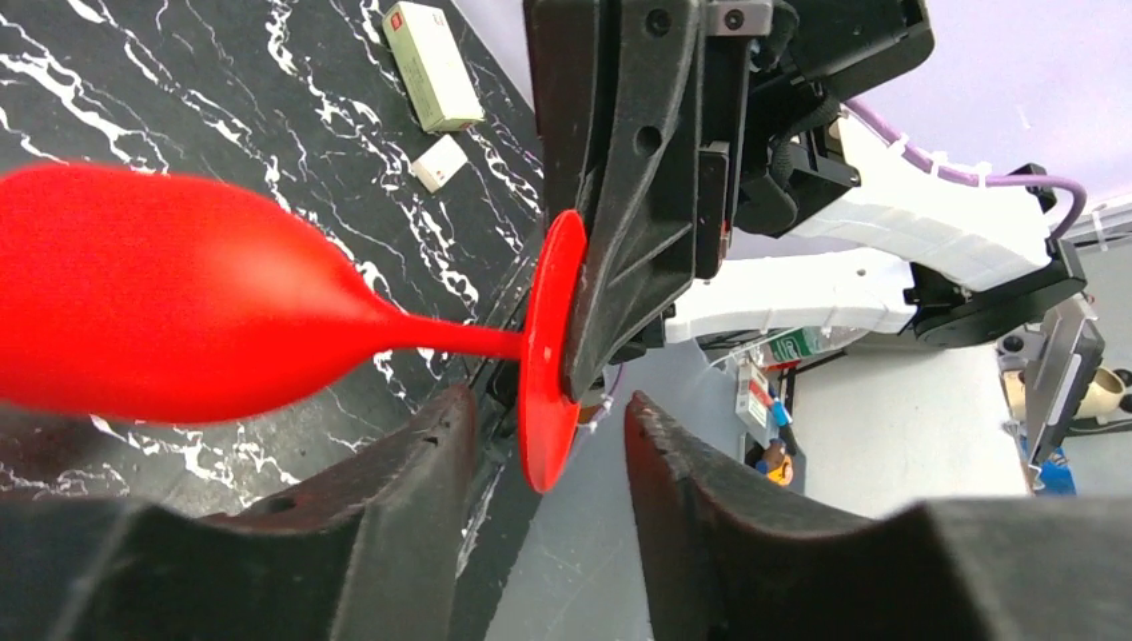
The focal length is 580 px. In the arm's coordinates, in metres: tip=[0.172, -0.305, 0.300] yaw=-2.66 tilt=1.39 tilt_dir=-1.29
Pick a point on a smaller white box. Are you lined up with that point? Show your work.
Smaller white box: at (442, 160)
Where the gripper would land if lowered vertically: (540, 396)
Error right in the image ≈ 0.138 m, ignoring height (the point only appears left of the landing spot because of the viewpoint)
Error up in the image ≈ 0.313 m
Image right, in the arm's axes = (cos(yaw), sin(yaw)) = (cos(-2.66), sin(-2.66)) = (-0.886, -0.463)
Image up, in the arm's axes = (-sin(yaw), cos(yaw)) = (0.463, -0.886)
Move = error right × image right + error up × image up = 0.138 × (-0.886, -0.463) + 0.313 × (0.463, -0.886) = (0.023, -0.341) m
Goal = tip + move = (0.172, -0.305) + (0.023, -0.341) = (0.195, -0.646) m
Length of the move = √(0.023² + (-0.341)²) = 0.342 m
Lined up (within 0.02 m)? 0.342 ≥ 0.02, so no
